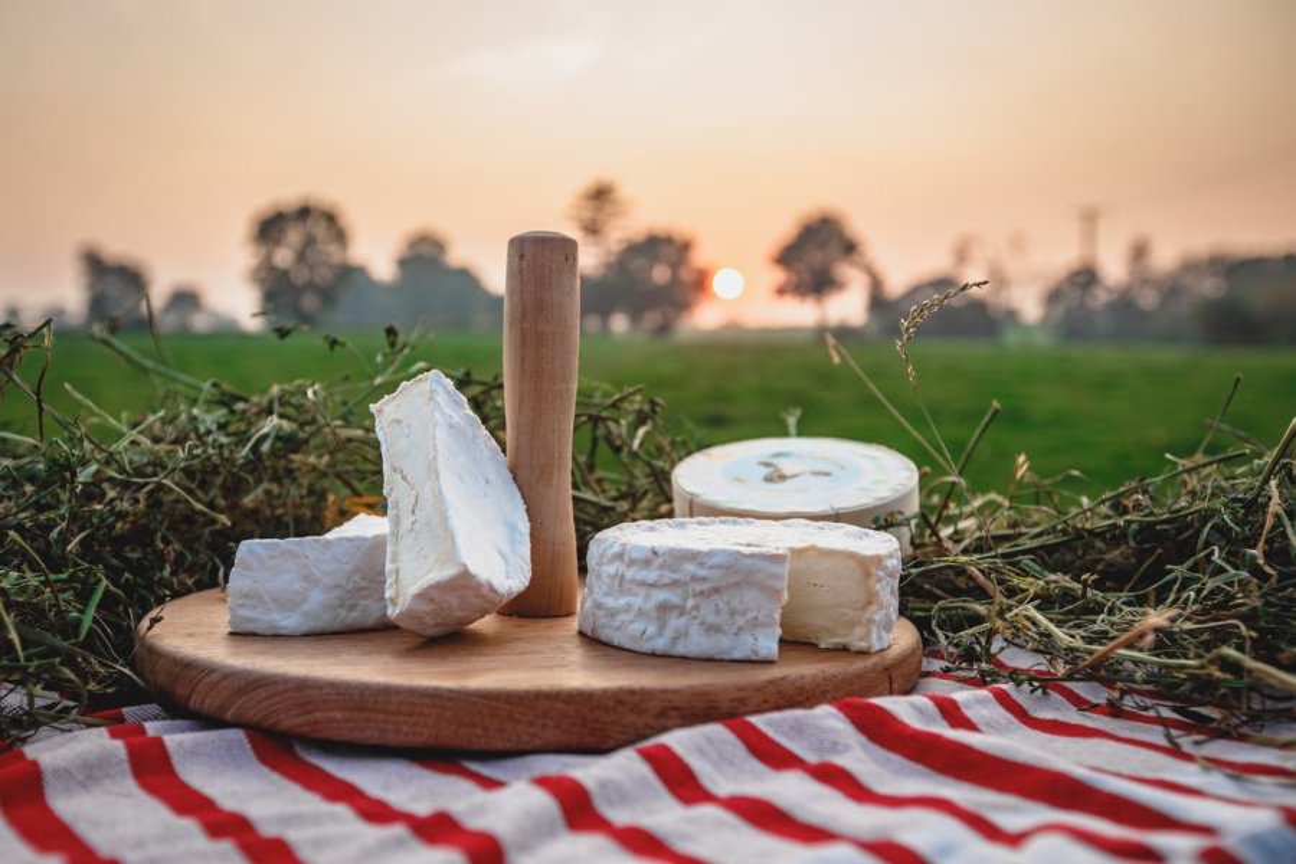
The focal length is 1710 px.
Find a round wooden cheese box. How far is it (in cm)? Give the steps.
Position in the image: (798, 481)
Opposite edges: (671, 478), (916, 484)
Size in the image = sqrt((916 - 671)^2 + (484 - 478)^2) = 245 px
True size ≈ 10.7 cm
Depth = focal length * true size / size in the image = 1710 * 10.7 / 245 = 74.7 cm
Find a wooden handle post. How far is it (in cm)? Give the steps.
Position in the image: (543, 411)
Opposite edges: (537, 232), (549, 615)
Size in the image = sqrt((549 - 537)^2 + (615 - 232)^2) = 383 px
True size ≈ 15.0 cm
Depth = focal length * true size / size in the image = 1710 * 15.0 / 383 = 67.0 cm
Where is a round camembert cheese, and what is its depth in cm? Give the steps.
Position in the image: (740, 586)
Opposite edges: (585, 589), (899, 583)
Size in the image = sqrt((899 - 585)^2 + (589 - 583)^2) = 314 px
True size ≈ 11.1 cm
Depth = focal length * true size / size in the image = 1710 * 11.1 / 314 = 60.4 cm
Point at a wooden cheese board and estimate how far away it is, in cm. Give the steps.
Position in the image: (487, 681)
Opposite edges: (141, 670), (907, 687)
Size in the image = sqrt((907 - 141)^2 + (687 - 670)^2) = 766 px
True size ≈ 25.9 cm
Depth = focal length * true size / size in the image = 1710 * 25.9 / 766 = 57.8 cm
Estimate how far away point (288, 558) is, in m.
0.625
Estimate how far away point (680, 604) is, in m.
0.597
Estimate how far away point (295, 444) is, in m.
0.786
